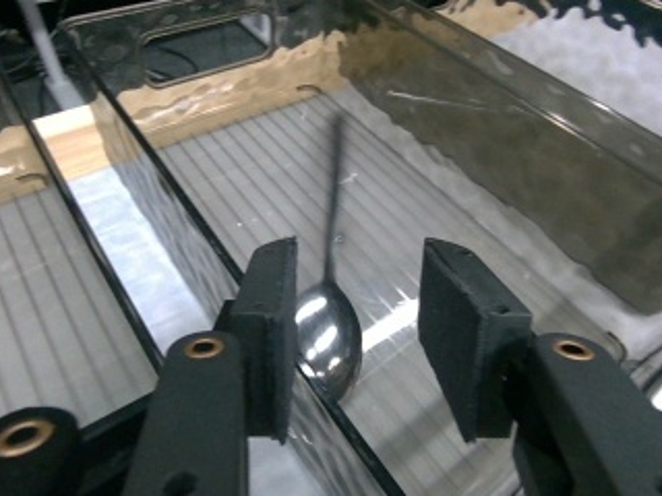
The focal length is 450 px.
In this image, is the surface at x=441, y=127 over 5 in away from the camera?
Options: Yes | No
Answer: Yes
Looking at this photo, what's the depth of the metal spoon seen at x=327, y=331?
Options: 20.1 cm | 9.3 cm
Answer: 20.1 cm
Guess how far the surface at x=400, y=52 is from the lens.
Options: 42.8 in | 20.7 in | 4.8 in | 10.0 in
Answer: 10.0 in
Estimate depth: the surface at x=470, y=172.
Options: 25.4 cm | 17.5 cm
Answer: 25.4 cm
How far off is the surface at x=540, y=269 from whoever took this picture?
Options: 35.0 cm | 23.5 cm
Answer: 23.5 cm
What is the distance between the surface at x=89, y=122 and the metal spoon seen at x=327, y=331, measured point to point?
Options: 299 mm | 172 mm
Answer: 172 mm
